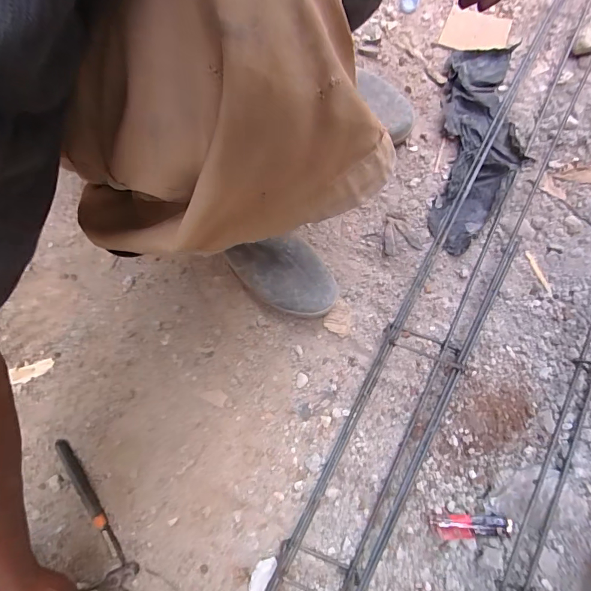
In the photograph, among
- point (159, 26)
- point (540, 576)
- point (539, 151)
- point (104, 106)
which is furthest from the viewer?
point (539, 151)

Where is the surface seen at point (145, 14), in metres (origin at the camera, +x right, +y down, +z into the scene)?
(-0.057, -0.106, 0.144)

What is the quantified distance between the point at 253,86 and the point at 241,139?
0.022 metres

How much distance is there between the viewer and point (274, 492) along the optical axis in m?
0.542

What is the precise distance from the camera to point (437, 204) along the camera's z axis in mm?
608

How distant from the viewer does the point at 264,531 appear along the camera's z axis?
0.540 metres

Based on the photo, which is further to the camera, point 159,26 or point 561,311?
point 561,311

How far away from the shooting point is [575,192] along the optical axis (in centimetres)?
61.3

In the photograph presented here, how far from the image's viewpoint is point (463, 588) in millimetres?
534

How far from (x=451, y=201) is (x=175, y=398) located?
0.522 metres

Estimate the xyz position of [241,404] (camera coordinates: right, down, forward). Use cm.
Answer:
(-8.0, 16.3, 57.0)

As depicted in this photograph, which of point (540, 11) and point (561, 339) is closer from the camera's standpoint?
point (561, 339)

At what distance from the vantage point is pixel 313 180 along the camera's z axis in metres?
0.219

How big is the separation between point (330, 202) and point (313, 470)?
437 millimetres

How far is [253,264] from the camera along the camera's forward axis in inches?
22.49

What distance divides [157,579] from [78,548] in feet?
0.381

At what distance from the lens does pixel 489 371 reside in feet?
1.863

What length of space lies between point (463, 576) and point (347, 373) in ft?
1.049

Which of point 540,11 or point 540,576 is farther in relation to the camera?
point 540,11

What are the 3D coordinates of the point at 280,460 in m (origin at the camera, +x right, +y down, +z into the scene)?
(-0.021, 0.237, 0.549)

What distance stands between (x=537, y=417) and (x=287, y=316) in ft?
1.275

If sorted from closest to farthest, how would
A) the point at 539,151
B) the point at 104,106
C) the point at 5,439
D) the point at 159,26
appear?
the point at 159,26
the point at 104,106
the point at 5,439
the point at 539,151

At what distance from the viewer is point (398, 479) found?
56.0 cm
